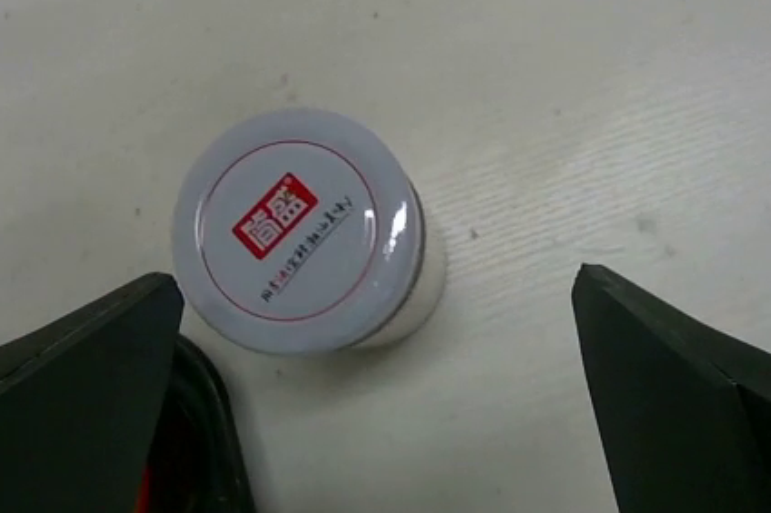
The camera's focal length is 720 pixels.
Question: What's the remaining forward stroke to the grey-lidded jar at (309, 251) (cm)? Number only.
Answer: 1.9

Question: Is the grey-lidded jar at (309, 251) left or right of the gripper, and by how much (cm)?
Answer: left: 1.6

